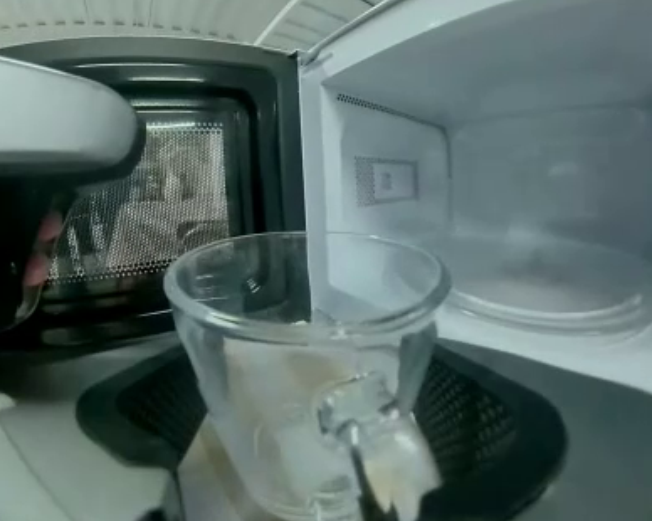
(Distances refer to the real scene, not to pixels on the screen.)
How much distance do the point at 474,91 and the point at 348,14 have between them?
1.51 m

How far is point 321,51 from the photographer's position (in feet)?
0.52

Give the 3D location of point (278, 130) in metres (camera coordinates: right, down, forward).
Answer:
(-0.036, -0.098, 0.173)

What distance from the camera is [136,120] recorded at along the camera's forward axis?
0.06 meters

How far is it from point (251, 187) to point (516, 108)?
0.32 metres

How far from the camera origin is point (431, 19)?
0.311 ft

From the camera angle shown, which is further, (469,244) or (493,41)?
(469,244)

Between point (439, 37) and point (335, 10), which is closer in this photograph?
point (439, 37)

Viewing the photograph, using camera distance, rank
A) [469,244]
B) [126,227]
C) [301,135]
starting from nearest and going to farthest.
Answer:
[126,227]
[301,135]
[469,244]

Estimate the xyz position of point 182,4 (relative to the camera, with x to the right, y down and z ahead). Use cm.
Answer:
(-149.9, -256.1, 156.1)

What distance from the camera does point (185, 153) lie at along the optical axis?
0.515 ft

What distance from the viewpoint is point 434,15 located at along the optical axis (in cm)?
9.2

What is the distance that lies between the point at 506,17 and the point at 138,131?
0.17 meters

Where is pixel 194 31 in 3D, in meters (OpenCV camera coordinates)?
(-1.620, -2.709, 2.070)

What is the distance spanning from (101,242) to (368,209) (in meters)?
0.26

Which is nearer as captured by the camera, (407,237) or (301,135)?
(301,135)

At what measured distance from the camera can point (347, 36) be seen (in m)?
0.14

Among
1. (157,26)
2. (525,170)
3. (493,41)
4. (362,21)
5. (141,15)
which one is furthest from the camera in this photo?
(157,26)

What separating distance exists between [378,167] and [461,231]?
0.18m

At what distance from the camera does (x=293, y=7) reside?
3.124 feet

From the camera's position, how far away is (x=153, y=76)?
0.12m

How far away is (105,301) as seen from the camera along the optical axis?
5.97 inches

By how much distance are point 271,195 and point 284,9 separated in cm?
155.0
